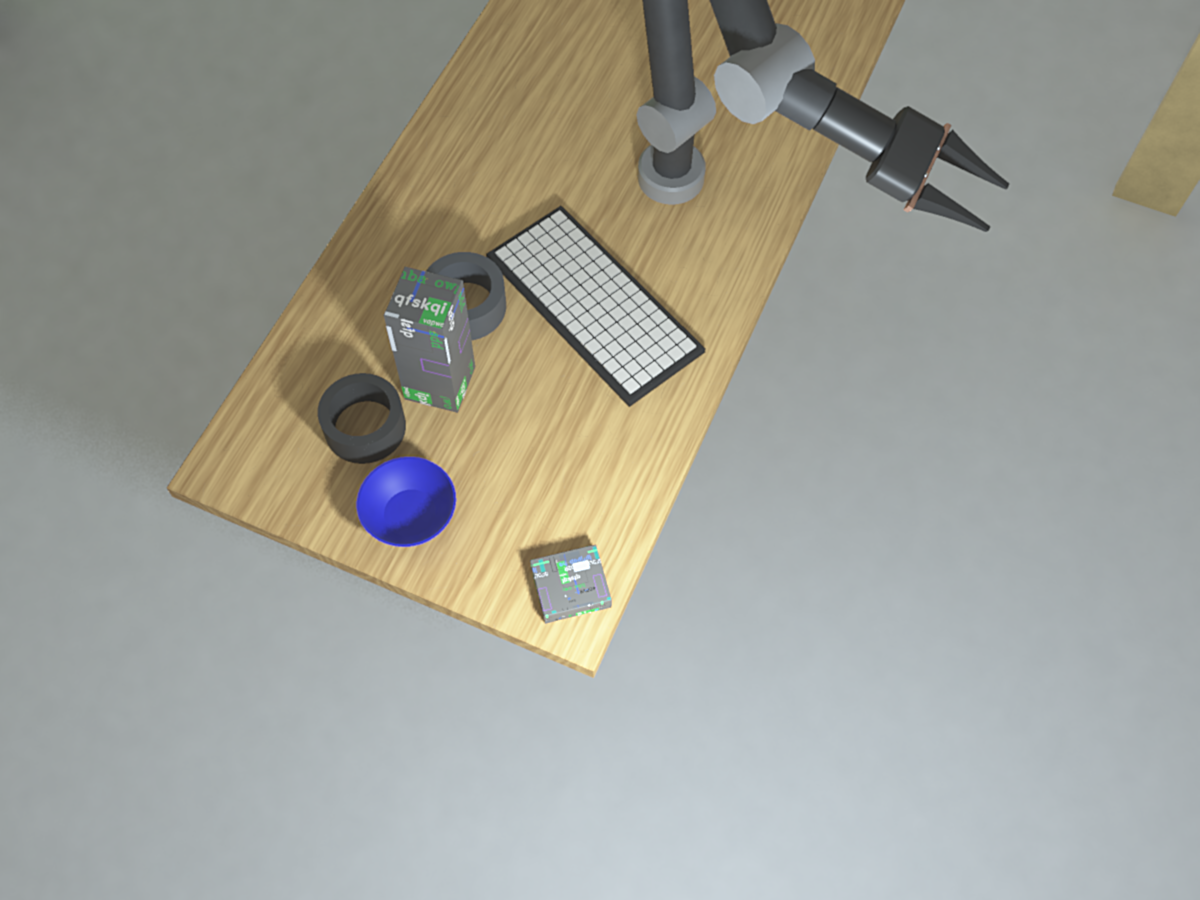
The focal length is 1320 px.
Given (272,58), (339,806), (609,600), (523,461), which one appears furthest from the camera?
(272,58)

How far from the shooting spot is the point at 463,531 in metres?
1.601

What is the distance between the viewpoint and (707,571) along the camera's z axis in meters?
2.316

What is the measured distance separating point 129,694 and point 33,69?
1.456m

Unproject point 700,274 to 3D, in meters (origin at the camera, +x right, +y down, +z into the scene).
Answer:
(0.136, -0.237, 1.779)

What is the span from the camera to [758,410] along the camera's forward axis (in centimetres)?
246.7

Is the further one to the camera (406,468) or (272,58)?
(272,58)

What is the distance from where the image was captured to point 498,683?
2220 mm

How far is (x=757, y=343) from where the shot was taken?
2.536 metres

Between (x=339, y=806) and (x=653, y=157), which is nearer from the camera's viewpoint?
(x=653, y=157)

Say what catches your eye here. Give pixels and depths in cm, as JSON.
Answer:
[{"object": "box", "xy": [570, 584], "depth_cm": 154.2}, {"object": "keyboard", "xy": [596, 305], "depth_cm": 173.4}]

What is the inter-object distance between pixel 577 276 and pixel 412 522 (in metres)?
0.406

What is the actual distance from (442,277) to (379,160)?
129.5 centimetres

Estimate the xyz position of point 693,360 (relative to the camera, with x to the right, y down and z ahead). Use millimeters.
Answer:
(122, -116, 1711)

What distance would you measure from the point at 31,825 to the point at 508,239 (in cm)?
122.7

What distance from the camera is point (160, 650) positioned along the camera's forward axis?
224.2 centimetres

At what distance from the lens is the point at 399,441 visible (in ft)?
5.412

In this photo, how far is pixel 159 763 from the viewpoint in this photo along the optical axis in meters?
2.153
